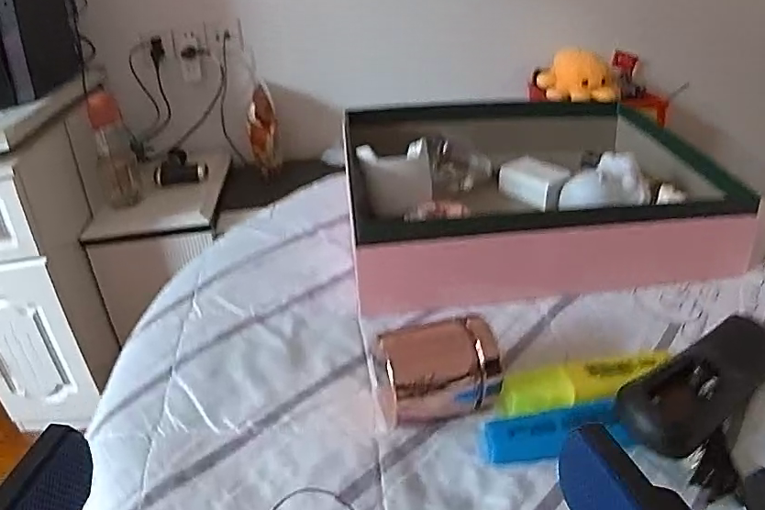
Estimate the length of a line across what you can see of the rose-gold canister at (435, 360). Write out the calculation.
Physical size ~ 4.3 cm
Opposite edges: (429, 323), (445, 418)
Apparent size = sqrt((445 - 429)**2 + (418 - 323)**2) = 96 px
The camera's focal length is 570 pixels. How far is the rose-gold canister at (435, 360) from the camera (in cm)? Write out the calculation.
Depth = focal length * physical size / apparent size = 570 * 4.3 / 96 = 25.5 cm
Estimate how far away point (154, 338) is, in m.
0.331
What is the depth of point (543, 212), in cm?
30.2
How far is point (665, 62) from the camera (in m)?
1.328
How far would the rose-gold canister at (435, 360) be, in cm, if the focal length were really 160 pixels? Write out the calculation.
Depth = focal length * physical size / apparent size = 160 * 4.3 / 96 = 7.2 cm
